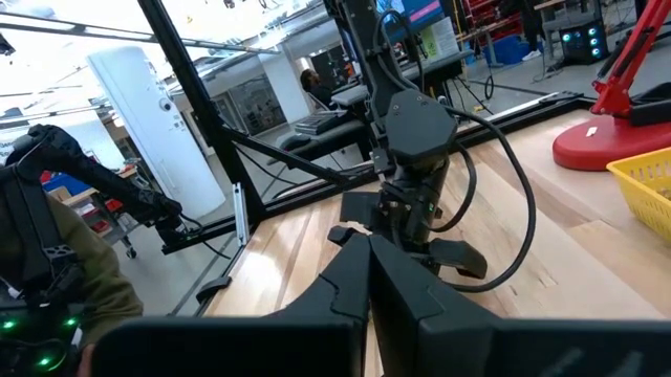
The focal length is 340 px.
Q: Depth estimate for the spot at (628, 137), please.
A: It's about 44.6 centimetres away.
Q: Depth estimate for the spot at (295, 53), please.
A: It's about 500.0 centimetres away.
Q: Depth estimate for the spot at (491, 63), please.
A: It's about 530.1 centimetres away.
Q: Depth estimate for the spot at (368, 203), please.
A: It's about 35.0 centimetres away.
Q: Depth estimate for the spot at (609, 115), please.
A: It's about 52.5 centimetres away.
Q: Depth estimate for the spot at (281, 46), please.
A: It's about 492.1 centimetres away.
